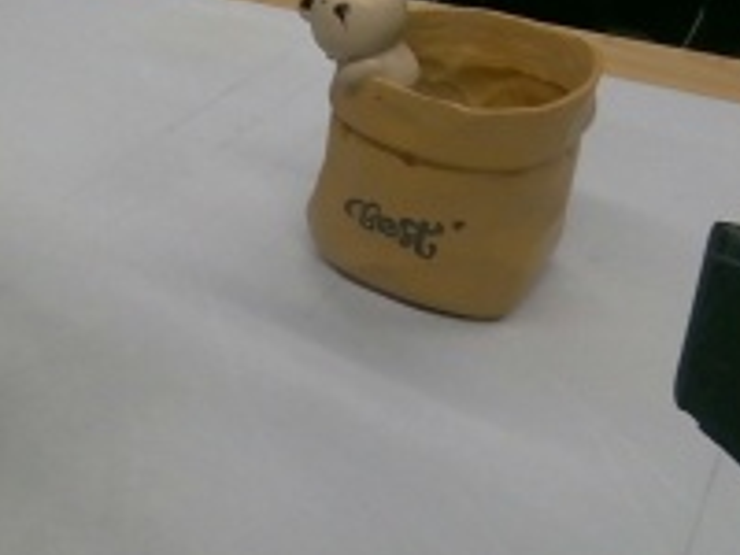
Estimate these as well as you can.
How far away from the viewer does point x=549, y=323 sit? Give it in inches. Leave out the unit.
10.7
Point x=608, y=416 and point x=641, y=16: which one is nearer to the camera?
point x=608, y=416
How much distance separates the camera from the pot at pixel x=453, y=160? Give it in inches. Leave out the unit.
9.1
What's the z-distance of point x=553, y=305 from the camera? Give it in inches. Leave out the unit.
11.0
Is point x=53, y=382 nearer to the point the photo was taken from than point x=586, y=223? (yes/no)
yes
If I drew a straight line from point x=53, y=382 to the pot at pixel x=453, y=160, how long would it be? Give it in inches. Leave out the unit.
5.3
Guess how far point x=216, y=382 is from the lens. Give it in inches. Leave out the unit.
9.5
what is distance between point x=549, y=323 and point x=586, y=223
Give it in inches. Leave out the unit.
2.4
